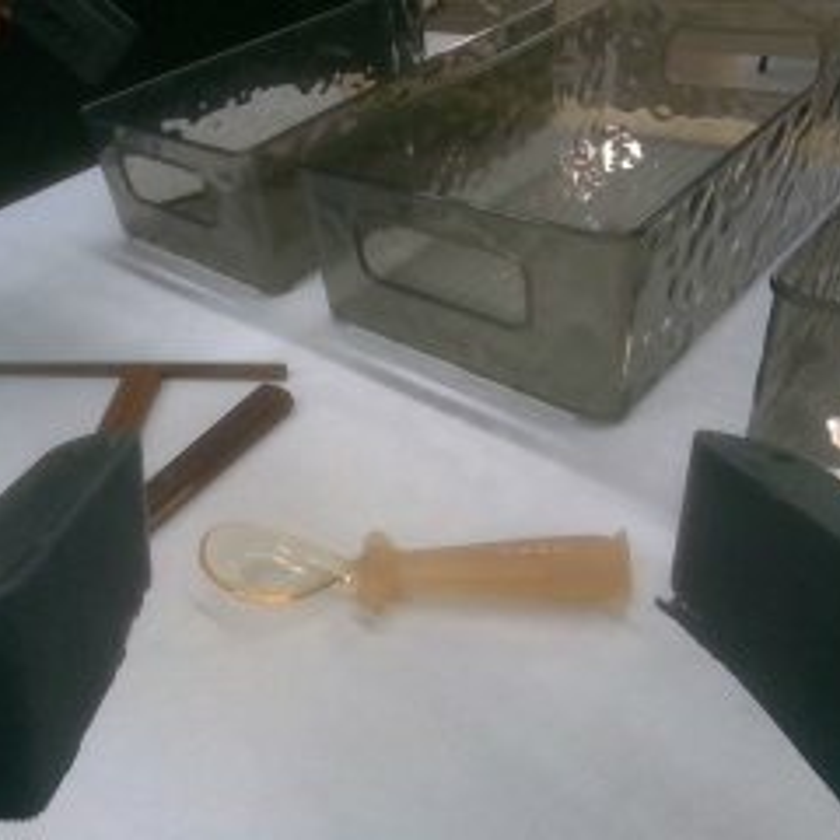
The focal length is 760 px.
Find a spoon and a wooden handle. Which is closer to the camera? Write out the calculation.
Spoon: pixel (267, 568), depth ≈ 25.4 cm
Wooden handle: pixel (558, 568), depth ≈ 22.2 cm
Depths: 22.2 < 25.4
Closer to the camera: wooden handle
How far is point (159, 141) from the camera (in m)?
0.378
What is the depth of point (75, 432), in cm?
32.9
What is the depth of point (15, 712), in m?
0.066
